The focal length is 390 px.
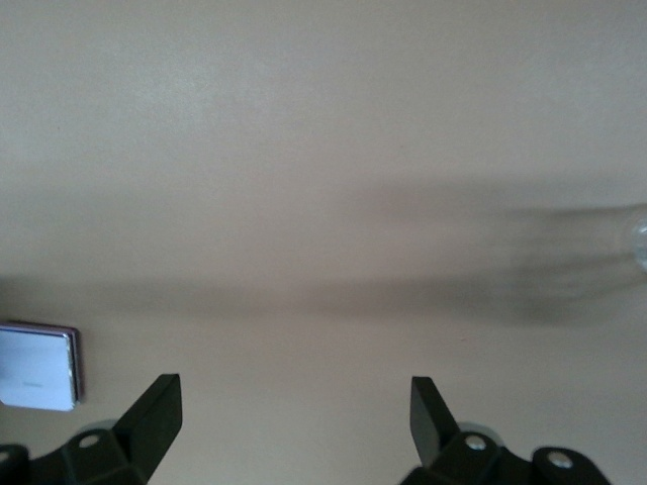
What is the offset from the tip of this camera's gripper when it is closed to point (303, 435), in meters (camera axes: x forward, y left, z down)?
(0.226, 0.012, 0.133)

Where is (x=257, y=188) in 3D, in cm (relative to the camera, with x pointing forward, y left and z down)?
(33.0, 5.8, -4.7)

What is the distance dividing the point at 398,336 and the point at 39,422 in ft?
1.283

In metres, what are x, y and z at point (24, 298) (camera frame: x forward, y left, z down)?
(0.377, 0.294, 0.053)

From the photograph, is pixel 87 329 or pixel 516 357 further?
pixel 87 329

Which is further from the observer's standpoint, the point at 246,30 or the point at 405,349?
the point at 405,349

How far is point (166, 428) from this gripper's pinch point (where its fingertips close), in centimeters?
5.3

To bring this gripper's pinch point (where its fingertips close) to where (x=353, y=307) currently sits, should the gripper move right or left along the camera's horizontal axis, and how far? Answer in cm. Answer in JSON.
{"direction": "right", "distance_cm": 3.5}

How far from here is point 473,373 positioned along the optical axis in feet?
1.169

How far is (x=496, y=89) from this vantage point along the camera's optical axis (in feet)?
0.967

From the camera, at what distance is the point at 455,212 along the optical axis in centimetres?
32.1

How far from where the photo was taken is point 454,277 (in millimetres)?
335

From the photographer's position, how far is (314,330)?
0.359m

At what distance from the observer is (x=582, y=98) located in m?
0.291

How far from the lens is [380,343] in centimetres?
35.7

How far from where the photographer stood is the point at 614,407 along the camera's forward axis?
353 mm

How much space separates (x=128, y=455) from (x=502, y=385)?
1.102 ft

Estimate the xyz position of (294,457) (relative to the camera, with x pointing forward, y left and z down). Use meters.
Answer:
(0.398, 0.032, 0.218)

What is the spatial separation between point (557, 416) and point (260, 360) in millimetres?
283

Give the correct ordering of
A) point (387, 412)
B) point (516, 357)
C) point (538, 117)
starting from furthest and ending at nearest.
point (387, 412)
point (516, 357)
point (538, 117)

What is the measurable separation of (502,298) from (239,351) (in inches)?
9.61

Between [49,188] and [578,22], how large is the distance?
449 mm

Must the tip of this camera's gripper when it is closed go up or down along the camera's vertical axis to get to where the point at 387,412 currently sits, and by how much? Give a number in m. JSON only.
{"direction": "down", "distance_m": 0.103}

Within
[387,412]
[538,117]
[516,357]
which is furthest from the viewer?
[387,412]

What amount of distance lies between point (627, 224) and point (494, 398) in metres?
0.187

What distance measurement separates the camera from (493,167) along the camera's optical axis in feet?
1.014

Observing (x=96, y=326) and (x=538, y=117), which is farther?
(x=96, y=326)
